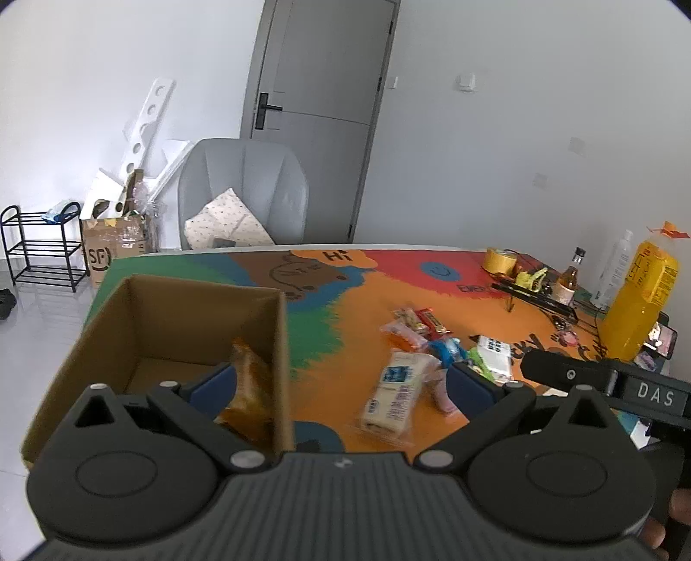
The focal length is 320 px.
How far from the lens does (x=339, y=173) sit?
82.53 inches

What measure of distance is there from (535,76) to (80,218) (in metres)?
2.222

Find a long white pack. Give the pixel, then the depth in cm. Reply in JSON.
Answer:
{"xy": [395, 397], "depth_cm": 29.4}

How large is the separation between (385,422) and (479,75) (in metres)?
1.496

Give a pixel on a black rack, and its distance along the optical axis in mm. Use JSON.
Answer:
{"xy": [536, 294], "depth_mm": 626}

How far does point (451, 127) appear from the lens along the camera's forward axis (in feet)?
4.414

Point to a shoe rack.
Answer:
(39, 246)

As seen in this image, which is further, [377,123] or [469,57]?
[377,123]

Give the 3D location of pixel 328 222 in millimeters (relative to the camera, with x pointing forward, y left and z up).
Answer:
(2259, 98, 469)

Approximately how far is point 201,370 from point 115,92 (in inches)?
75.95

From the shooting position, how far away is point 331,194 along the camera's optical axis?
7.074ft

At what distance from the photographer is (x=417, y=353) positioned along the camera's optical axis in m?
0.383

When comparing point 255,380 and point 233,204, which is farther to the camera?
point 233,204

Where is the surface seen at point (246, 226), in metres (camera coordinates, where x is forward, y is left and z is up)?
(1.079, 0.335, 0.217)

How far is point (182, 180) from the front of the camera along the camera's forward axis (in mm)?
942

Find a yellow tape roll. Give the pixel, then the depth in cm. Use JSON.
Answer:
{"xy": [499, 261], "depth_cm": 69.9}

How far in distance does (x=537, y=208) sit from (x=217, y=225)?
1132 mm

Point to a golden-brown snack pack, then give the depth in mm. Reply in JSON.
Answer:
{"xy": [253, 389], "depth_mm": 245}

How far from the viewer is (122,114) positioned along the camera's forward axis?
1331 mm

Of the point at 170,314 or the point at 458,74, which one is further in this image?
the point at 458,74

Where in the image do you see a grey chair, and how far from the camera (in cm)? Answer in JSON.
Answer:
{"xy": [242, 190], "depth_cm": 110.8}

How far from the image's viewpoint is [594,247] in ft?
2.563

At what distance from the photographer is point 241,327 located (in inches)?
11.45
